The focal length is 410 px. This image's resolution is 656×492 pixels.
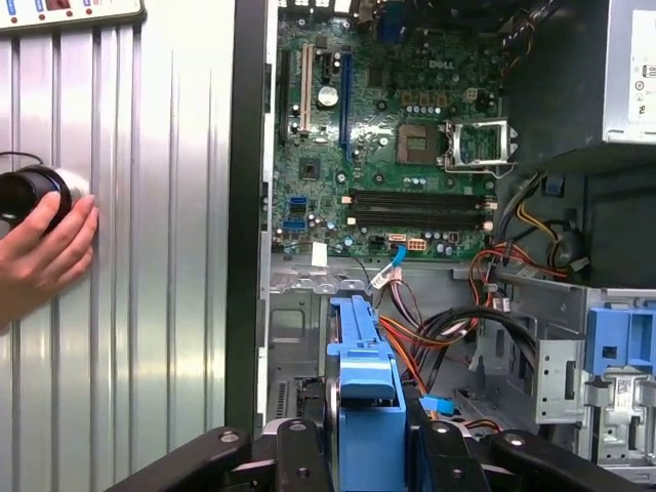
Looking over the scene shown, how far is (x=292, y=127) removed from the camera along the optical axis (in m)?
0.410

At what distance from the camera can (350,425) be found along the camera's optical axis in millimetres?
123

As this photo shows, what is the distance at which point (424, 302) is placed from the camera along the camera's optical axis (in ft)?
1.456

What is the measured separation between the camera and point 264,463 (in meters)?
0.101

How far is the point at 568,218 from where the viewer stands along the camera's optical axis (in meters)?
0.451

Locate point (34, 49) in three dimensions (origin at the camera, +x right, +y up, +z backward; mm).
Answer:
(-304, 209, -416)

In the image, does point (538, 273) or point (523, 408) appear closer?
point (523, 408)

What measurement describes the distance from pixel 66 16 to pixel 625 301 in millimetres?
564

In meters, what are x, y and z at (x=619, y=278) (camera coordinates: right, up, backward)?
(0.286, -0.027, -0.393)

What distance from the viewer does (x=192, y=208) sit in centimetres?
42.9

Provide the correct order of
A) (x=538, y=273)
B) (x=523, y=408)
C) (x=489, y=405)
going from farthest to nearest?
1. (x=489, y=405)
2. (x=538, y=273)
3. (x=523, y=408)

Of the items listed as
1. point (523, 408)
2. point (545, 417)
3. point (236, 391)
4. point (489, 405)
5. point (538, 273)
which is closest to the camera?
point (236, 391)

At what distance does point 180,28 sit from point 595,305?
1.514 feet

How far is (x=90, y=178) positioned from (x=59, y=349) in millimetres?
181

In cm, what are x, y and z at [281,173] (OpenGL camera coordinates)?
(-4.8, 7.9, -41.8)

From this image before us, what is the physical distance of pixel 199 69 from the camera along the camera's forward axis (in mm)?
424

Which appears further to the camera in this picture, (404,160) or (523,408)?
(404,160)

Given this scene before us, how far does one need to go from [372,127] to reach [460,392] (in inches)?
12.03

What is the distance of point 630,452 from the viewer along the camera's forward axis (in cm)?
29.8

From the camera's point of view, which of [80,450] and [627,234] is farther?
[80,450]

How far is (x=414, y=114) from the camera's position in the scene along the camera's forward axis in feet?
1.392

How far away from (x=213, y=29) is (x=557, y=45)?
1.087 ft

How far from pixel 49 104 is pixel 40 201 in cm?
11.9
